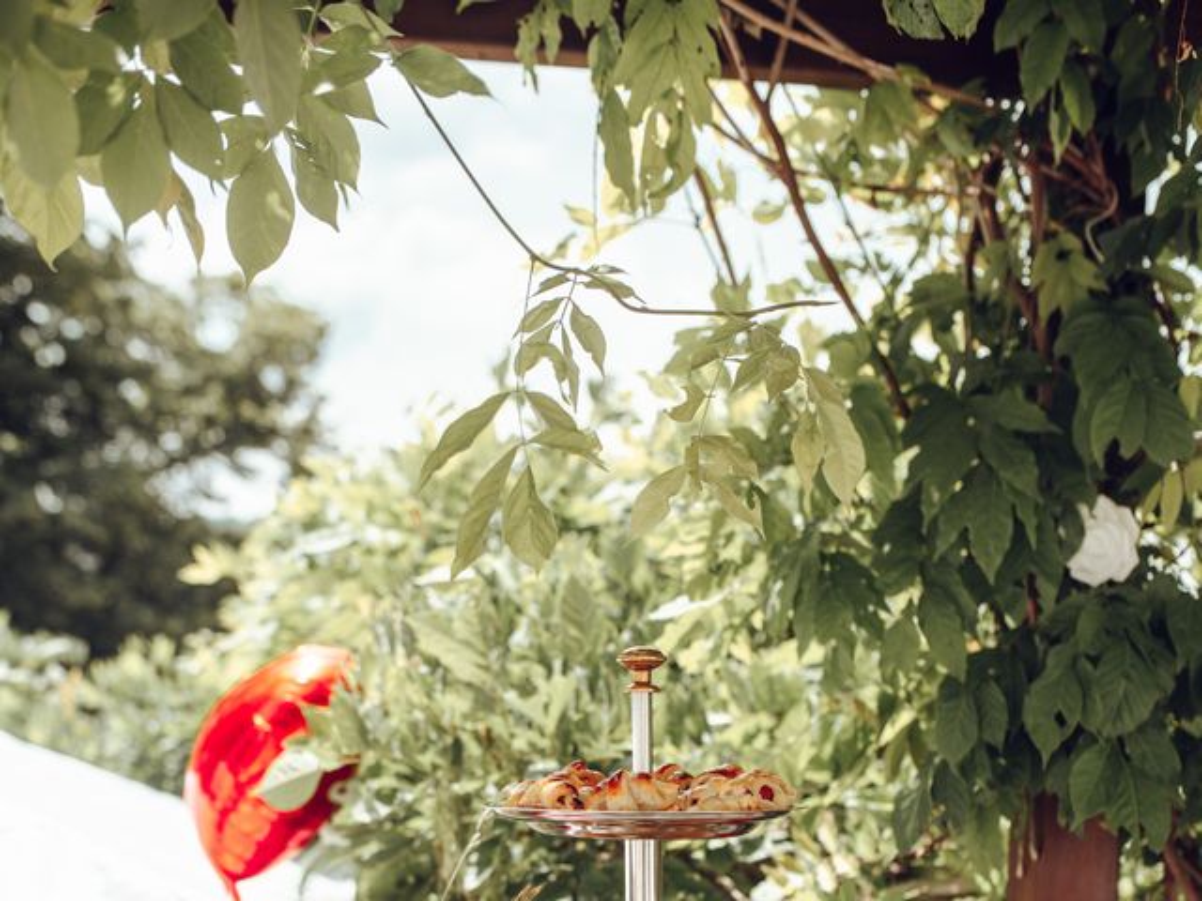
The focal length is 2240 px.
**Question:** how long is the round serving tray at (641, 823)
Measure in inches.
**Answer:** Roughly 9.0in

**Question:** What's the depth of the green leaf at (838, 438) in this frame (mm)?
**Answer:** Roughly 1650mm

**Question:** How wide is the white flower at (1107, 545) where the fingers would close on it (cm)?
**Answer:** Roughly 5.7cm

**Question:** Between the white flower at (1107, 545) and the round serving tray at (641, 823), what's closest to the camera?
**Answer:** The round serving tray

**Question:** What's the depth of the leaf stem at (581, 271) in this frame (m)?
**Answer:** Roughly 1.592m

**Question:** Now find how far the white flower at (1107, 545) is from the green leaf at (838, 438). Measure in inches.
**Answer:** Roughly 25.4in

